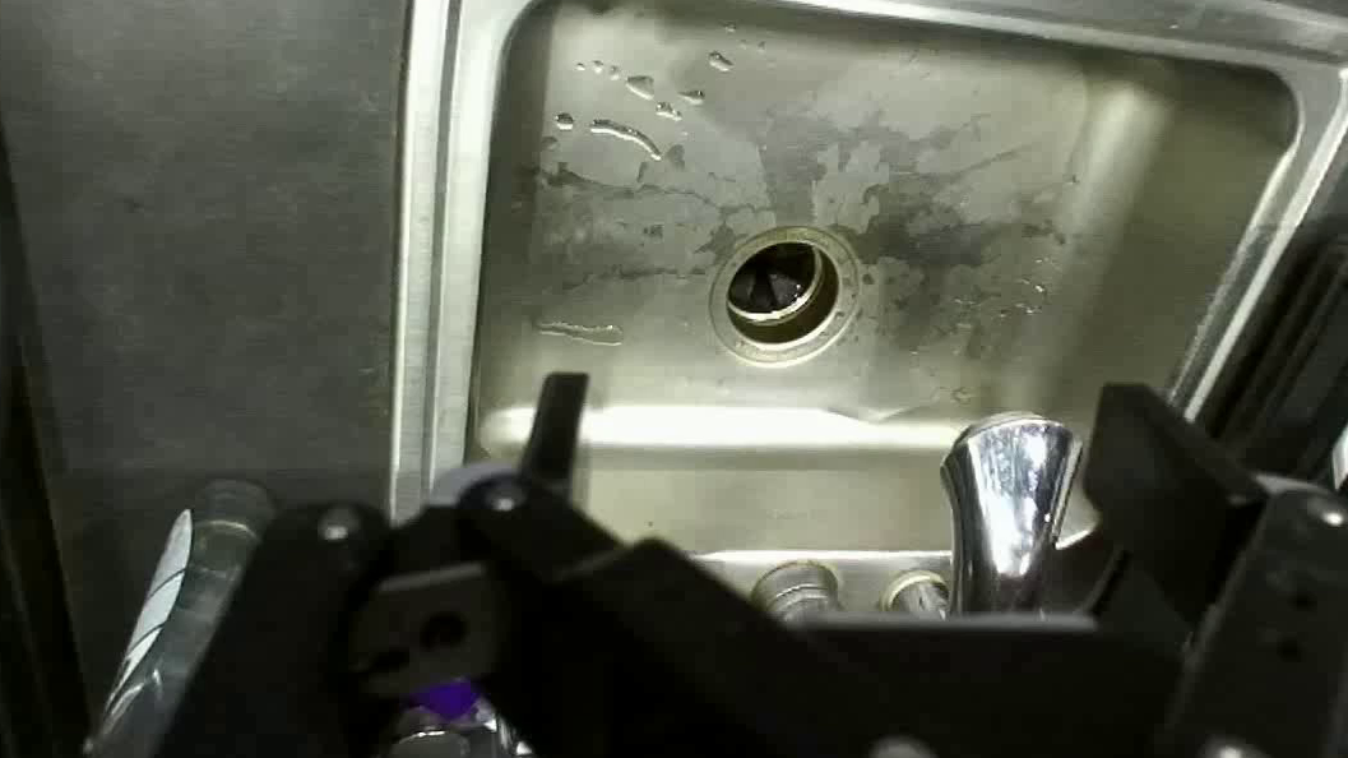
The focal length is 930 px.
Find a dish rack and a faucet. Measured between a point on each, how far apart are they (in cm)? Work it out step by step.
Dish rack: pixel (1306, 334), depth ≈ 58.6 cm
Faucet: pixel (1011, 495), depth ≈ 39.6 cm
Difference across the image ≈ 26.1 cm
Depth difference = 58.6 - 39.6 = 19.0 cm
Straight-line distance = √(difference across the image² + depth difference²) = √(26.1² + 19.0²) = 32.3 cm
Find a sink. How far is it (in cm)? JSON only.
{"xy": [440, 212], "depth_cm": 46.4}
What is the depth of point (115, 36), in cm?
39.8
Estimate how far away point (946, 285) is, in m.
0.72
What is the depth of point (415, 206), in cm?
45.9
